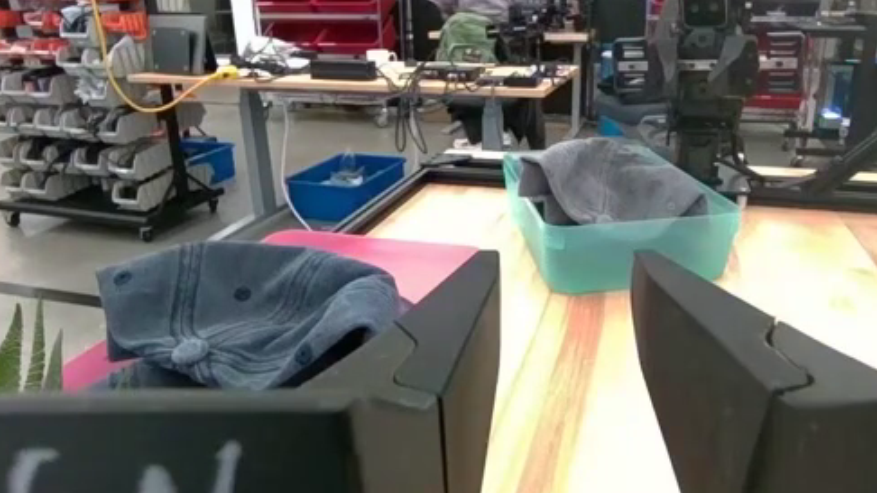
Q: how much to nudge the hand left or right for the blue hat at x=235, y=315
A: left by 18 cm
Q: how far are the fingertips from the teal bin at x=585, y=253?
A: 40 cm
Q: How far to go forward till I'm level with the blue hat at x=235, y=315?
A: 21 cm
